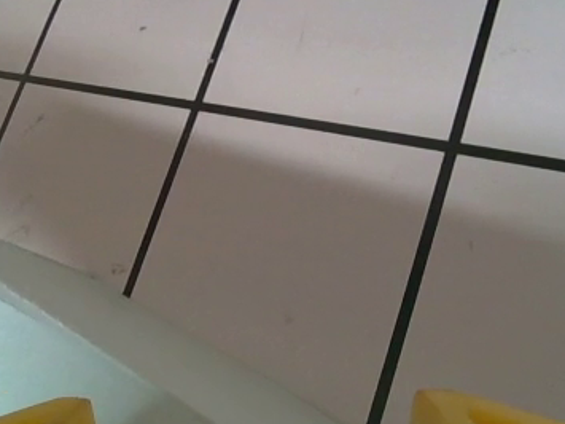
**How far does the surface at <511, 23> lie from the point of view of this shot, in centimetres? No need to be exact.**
21

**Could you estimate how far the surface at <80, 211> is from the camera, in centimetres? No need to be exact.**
25

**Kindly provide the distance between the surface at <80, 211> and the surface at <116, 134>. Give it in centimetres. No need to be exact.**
3

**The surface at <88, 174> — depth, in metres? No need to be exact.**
0.26

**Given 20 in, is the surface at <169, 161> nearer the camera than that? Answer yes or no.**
yes

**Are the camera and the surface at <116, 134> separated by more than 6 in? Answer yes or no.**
yes

